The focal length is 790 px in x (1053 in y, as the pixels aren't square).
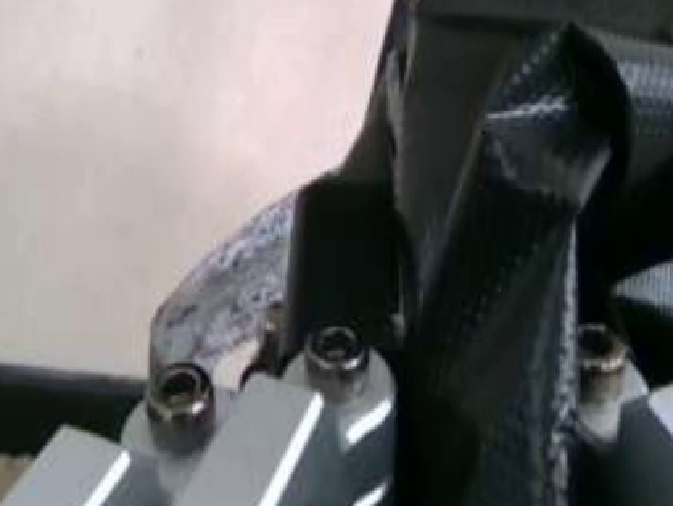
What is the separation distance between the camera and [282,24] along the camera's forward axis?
437 millimetres

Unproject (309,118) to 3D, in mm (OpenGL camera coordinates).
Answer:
(-16, 62, -473)

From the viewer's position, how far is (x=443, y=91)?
10.9cm

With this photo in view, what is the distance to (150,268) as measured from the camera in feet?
1.60

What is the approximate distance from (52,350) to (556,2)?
0.45 meters

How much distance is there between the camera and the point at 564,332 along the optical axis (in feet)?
0.32

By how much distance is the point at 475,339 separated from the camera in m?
0.10

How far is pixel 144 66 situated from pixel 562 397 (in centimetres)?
36.3

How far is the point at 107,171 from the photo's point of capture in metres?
0.45

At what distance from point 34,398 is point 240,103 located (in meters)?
0.19

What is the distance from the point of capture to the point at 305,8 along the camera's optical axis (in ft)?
1.43

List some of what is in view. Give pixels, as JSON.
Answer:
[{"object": "black film", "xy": [507, 215]}]

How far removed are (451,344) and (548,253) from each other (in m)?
0.01

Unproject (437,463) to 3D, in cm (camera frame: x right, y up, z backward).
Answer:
(1.3, -1.9, -10.0)

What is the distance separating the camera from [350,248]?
0.363 feet
